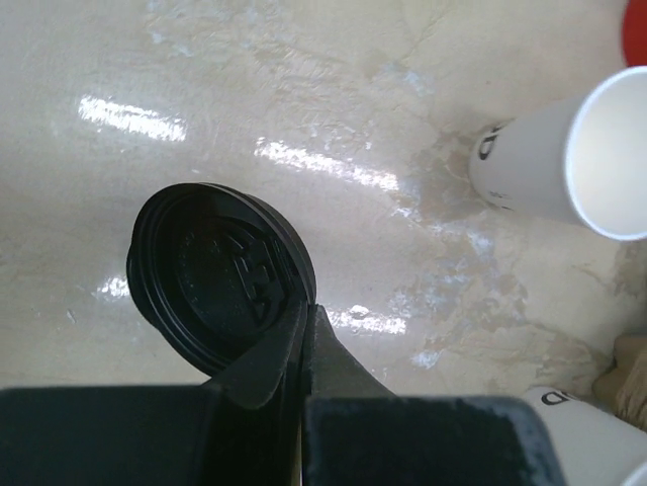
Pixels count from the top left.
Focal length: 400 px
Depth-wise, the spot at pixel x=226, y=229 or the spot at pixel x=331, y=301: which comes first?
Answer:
spot at pixel x=226, y=229
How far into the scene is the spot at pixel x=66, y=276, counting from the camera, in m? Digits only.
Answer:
0.251
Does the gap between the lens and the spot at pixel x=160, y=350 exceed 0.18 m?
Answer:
Yes.
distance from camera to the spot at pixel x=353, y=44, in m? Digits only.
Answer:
0.270
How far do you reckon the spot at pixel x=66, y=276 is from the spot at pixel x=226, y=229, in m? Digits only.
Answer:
0.151
